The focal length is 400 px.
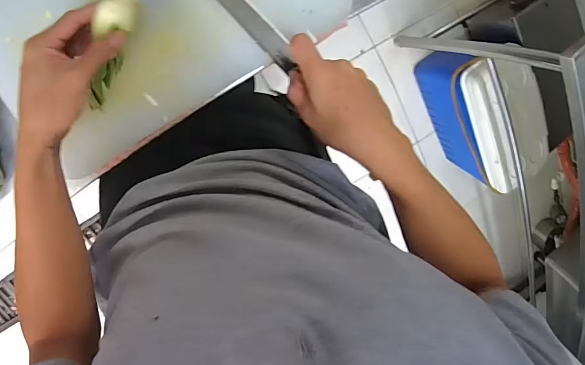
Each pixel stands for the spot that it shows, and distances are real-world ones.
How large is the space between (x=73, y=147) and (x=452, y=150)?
4.600 feet

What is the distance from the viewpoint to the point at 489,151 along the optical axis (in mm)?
1181

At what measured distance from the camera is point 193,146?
0.551 meters

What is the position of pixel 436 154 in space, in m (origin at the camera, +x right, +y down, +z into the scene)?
(0.594, -0.119, 1.563)

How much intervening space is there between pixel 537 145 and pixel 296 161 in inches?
47.00

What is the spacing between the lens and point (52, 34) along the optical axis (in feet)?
0.882

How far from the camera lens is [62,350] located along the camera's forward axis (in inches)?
11.93

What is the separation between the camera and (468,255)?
37.2cm

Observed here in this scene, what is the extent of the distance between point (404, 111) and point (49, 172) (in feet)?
4.482

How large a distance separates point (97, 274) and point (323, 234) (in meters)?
0.266

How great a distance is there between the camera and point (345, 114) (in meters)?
0.338

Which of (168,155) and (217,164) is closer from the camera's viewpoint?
(217,164)

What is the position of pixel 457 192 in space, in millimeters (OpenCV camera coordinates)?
(760, 34, 1711)

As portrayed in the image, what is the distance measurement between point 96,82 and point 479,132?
1.144 m

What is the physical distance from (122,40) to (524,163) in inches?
52.99

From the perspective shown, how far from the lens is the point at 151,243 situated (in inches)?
12.64

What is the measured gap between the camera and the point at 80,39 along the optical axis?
1.058 ft

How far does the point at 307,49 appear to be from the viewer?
36.1 centimetres

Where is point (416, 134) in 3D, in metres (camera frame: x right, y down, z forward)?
(0.491, -0.188, 1.515)
